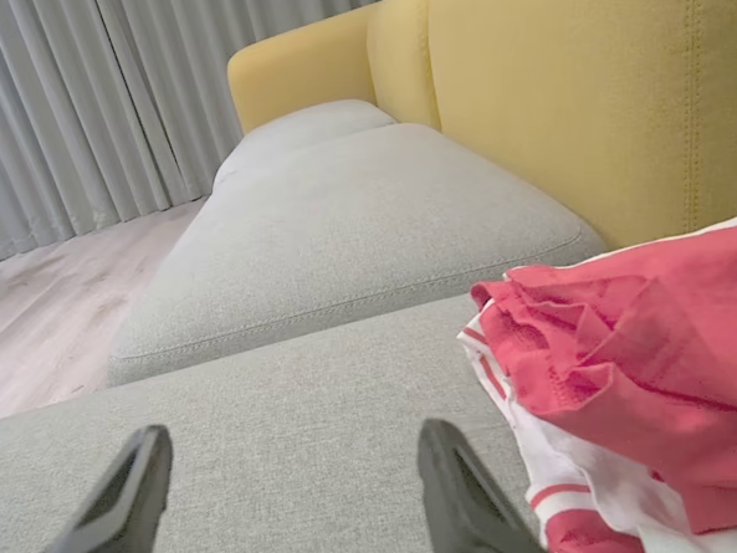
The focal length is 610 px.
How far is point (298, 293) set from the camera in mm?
636

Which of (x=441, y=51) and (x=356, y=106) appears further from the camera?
(x=356, y=106)

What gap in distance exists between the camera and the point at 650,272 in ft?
0.805

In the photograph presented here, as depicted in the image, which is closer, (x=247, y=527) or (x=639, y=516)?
(x=639, y=516)

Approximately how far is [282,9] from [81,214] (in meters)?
1.638

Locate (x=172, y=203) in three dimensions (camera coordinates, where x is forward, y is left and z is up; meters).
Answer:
(3.719, 1.188, 0.445)

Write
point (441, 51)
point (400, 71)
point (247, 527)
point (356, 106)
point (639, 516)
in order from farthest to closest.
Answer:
point (356, 106)
point (400, 71)
point (441, 51)
point (247, 527)
point (639, 516)

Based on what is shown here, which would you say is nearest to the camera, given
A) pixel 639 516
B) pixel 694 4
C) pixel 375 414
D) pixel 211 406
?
pixel 639 516

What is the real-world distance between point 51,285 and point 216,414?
2587 mm

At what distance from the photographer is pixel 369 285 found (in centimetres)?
62.6

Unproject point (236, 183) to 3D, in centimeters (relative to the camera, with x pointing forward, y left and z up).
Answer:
(131.6, 27.8, 19.4)

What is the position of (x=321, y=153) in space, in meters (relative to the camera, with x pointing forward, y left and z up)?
(1.345, 0.103, 0.252)

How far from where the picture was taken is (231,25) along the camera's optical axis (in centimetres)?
351.7

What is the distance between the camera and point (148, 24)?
345.6cm

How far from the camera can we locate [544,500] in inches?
8.13

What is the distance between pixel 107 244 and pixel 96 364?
1.729m

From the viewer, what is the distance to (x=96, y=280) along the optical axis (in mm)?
2454

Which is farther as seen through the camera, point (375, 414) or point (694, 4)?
point (694, 4)

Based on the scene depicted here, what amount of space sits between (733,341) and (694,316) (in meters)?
0.021

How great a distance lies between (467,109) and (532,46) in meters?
0.414

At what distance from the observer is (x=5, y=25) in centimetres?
335.8

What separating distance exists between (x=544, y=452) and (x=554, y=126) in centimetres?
64.3

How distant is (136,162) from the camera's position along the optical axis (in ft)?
11.907
